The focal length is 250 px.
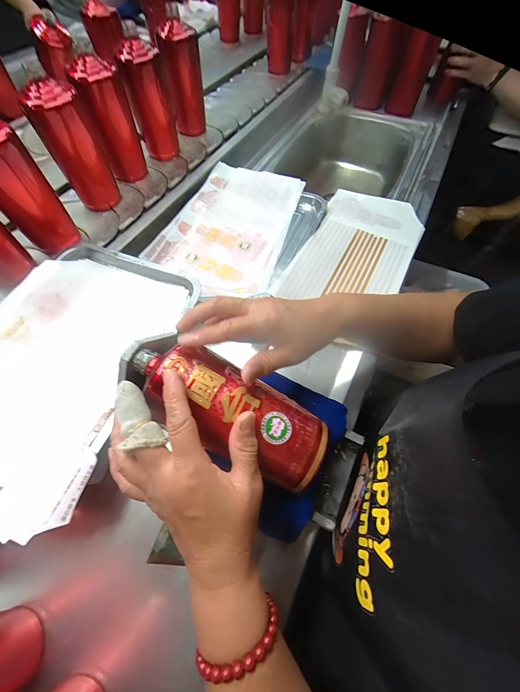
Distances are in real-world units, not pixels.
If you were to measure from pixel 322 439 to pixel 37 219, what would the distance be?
55.1cm

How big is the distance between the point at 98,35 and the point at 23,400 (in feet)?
2.857

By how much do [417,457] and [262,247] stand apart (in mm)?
423

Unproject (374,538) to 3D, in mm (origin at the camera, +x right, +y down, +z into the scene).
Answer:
(90, 152, 201)

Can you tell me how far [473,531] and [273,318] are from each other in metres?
0.184

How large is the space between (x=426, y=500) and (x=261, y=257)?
1.381 feet

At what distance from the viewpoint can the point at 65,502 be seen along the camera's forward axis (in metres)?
0.239

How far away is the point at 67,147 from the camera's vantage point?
43.3 cm

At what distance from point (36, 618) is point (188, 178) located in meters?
0.733

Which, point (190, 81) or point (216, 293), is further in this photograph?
point (190, 81)

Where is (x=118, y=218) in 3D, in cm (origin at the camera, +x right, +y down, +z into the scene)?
(-28.2, -25.3, 50.7)

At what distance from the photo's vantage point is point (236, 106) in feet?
2.547

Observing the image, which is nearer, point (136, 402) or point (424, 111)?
point (136, 402)

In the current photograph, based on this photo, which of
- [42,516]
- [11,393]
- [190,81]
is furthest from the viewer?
[190,81]

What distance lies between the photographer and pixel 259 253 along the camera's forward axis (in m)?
0.481

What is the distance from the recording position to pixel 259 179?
1.829ft

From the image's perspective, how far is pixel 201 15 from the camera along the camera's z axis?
4.100 feet

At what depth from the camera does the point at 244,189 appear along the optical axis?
0.564 m

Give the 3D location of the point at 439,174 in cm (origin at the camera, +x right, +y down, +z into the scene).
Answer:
(41.9, -40.1, 59.5)

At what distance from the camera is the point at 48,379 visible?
1.137ft

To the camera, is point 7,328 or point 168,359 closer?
point 168,359

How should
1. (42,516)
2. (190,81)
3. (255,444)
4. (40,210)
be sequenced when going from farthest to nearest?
(190,81) > (40,210) > (42,516) > (255,444)

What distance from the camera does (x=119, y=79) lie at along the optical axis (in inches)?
17.63
